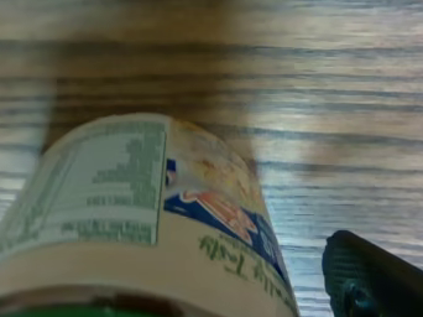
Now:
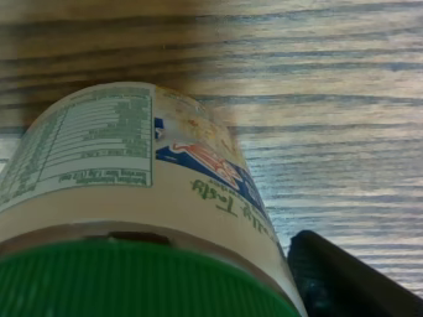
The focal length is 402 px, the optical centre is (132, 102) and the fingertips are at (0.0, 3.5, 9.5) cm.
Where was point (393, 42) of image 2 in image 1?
out of view
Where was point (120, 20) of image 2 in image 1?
[175, 46]
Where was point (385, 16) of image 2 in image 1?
out of view
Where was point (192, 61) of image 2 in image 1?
[247, 92]
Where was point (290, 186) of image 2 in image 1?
[337, 227]
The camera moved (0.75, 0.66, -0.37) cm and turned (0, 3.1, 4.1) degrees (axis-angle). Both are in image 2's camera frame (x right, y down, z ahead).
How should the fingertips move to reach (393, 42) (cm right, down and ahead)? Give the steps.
In image 1: out of view, so can't triangulate
Depth ≈ 10.4 cm
Right of the camera = (x - centre x) × depth / focal length = (393 - 132) × 10.4 / 402 = 6.8 cm
Down from the camera = (y - centre y) × depth / focal length = (42 - 102) × 10.4 / 402 = -1.6 cm
From the fingertips = (right, down, depth) - fingertips = (6.8, -1.6, 10.4) - (0.0, 3.5, 9.5) = (6.8, -5.1, 0.9) cm
Between the fingers? no
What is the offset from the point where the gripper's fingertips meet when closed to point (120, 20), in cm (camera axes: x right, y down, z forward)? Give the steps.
In image 1: (175, 46)
Lens distortion: small
Corrected for the turn = (175, 46) rotated by (0, -3.1, -4.1) degrees = (149, 44)
Shift in x = 149 - 120 = 29 px
Pixels from centre = 149 - 132 = 17 px
Depth = (focal length × move right - pixels from centre × move ahead) / shift = (402 × 0.75 - 17 × (-0.37)) / 29 = (301.5 - (-6.29)) / 29 = 307.79 / 29 = 10.6 cm
Right of the camera = (x - centre x) × depth / focal length = (120 - 132) × 10.6 / 402 = -0.3 cm
Down from the camera = (y - centre y) × depth / focal length = (20 - 102) × 10.6 / 402 = -2.2 cm
From the fingertips = (right, down, depth) - fingertips = (-0.3, -2.2, 10.6) - (0.0, 3.5, 9.5) = (-0.3, -5.7, 1.1) cm
Between the fingers? no
